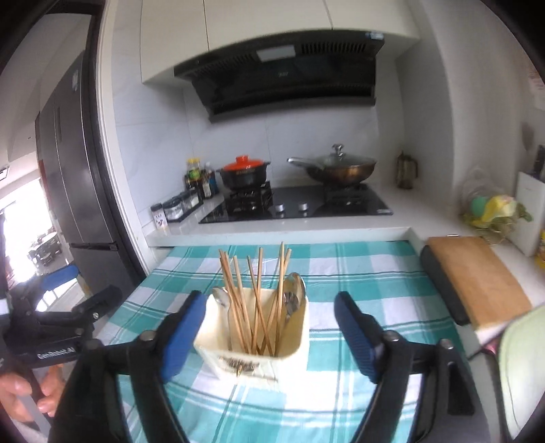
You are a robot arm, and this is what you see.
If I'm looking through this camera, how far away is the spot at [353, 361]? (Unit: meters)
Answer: The camera is 0.297 m from the spot at [353, 361].
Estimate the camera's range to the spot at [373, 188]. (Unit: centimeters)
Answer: I'd estimate 94.5 cm.
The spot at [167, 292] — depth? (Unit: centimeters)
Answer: I'd estimate 54.6 cm.
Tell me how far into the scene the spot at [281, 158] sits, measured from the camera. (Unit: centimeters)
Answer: Its depth is about 111.3 cm.
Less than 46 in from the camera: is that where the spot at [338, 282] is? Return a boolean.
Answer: True
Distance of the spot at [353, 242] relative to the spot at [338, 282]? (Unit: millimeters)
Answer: I'd say 191 mm.
